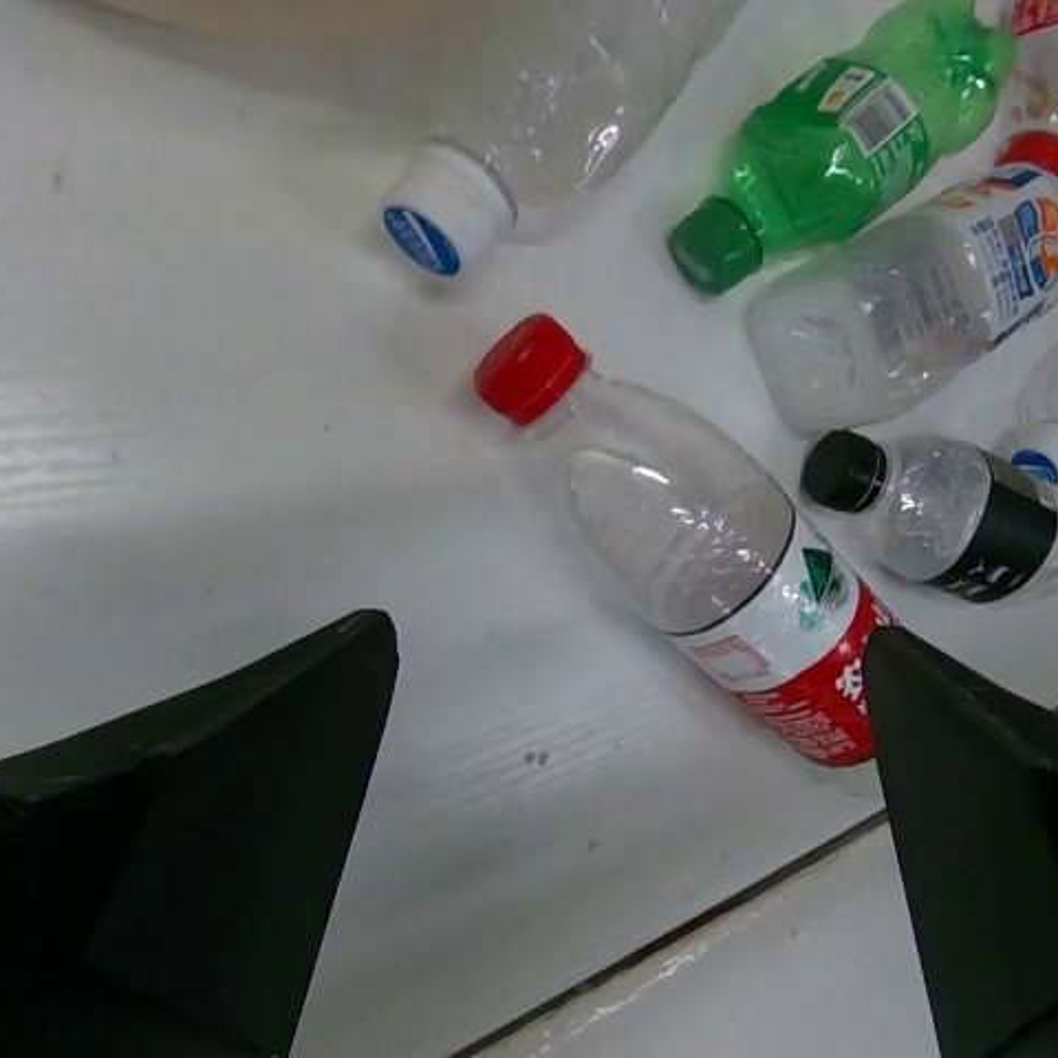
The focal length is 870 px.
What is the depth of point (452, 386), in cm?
27.4
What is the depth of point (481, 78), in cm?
24.3
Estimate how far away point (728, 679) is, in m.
0.296
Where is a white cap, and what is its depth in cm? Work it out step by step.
Position in the image: (446, 210)
Opposite edges: (403, 251), (486, 169)
Apparent size = √((486 - 403)² + (251 - 169)²) = 117 px
Real size ≈ 3.3 cm
Depth = focal length × real size / apparent size = 870 × 3.3 / 117 = 24.5 cm
